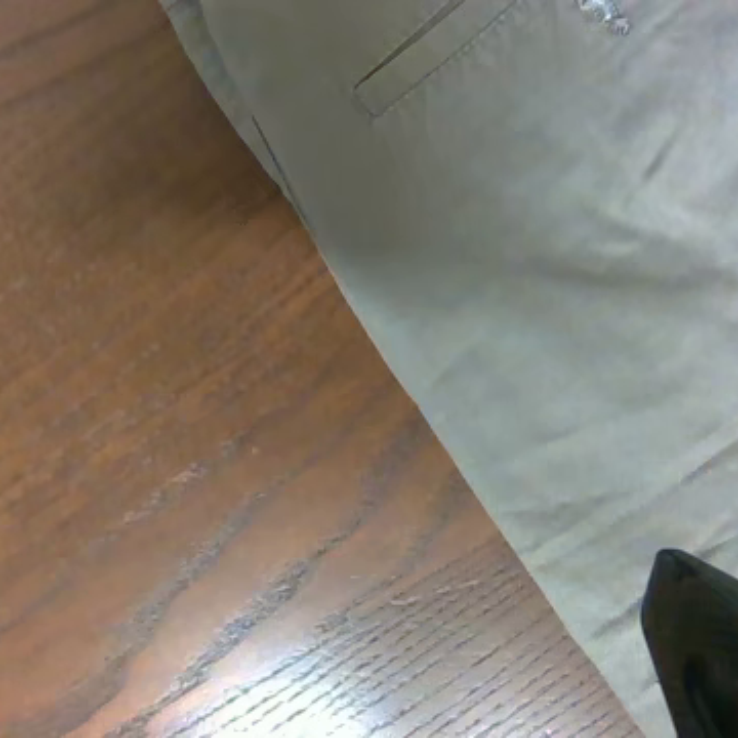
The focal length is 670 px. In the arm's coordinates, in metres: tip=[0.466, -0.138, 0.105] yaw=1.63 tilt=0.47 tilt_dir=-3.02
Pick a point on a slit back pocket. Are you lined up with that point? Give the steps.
Slit back pocket: pixel (437, 42)
Spot straight below the gripper: (325, 495)
Error right in the picture ≈ 0.032 m
Error up in the picture ≈ 0.131 m
Picture right, in the arm's axes = (cos(yaw), sin(yaw)) = (cos(1.63), sin(1.63)) = (-0.059, 0.998)
Picture up, in the arm's axes = (-sin(yaw), cos(yaw)) = (-0.998, -0.059)
Move = error right × picture right + error up × picture up = 0.032 × (-0.059, 0.998) + 0.131 × (-0.998, -0.059) = (-0.133, 0.024) m
New position = tip + move = (0.466, -0.138) + (-0.133, 0.024) = (0.333, -0.114) m
Length of the move = √((-0.133)² + 0.024²) = 0.135 m
Lined up (within 0.02 m)? 0.135 ≥ 0.02, so no
